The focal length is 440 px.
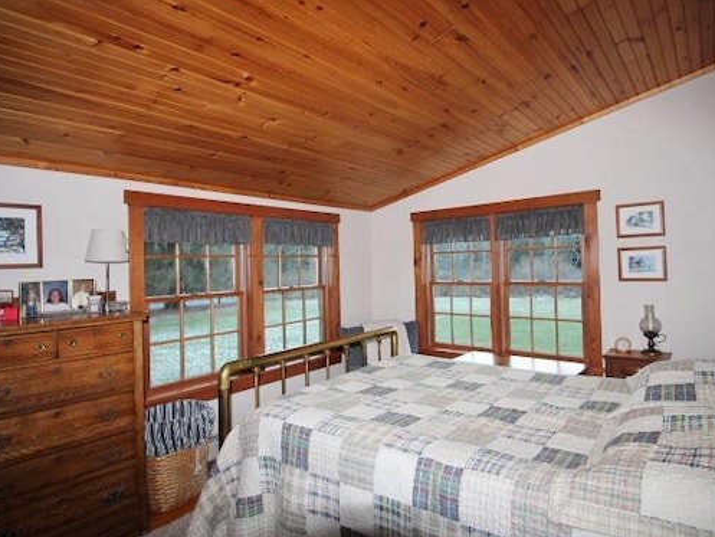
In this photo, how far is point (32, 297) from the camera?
255 centimetres

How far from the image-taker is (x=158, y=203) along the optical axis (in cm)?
319

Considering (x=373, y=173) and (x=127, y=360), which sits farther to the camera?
(x=373, y=173)

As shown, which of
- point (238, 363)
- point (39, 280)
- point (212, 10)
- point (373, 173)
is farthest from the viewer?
point (373, 173)

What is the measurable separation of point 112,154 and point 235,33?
4.22 ft

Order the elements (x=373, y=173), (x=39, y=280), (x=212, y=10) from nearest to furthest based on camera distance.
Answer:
(x=212, y=10) < (x=39, y=280) < (x=373, y=173)

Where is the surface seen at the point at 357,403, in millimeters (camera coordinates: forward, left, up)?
(2010, -2, -614)

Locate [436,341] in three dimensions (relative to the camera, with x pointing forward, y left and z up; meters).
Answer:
(4.77, -0.86, -0.79)

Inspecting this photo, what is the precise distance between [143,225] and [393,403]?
220 centimetres

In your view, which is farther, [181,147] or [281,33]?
[181,147]

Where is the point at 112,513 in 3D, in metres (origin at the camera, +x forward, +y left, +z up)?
(2.37, 1.30, -1.30)

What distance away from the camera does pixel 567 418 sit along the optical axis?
1.80m

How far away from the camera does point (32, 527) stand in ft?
6.86

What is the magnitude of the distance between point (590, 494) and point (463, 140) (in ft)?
9.89

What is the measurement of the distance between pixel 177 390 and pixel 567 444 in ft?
8.97

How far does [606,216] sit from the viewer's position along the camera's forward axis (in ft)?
12.2

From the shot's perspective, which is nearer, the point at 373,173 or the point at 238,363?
the point at 238,363

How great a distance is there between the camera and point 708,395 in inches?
63.2

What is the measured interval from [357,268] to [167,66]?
3203mm

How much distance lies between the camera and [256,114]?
2.61 m

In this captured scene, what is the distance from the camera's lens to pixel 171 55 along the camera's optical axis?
198cm

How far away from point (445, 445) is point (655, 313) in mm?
2919

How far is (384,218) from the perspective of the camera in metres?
5.06
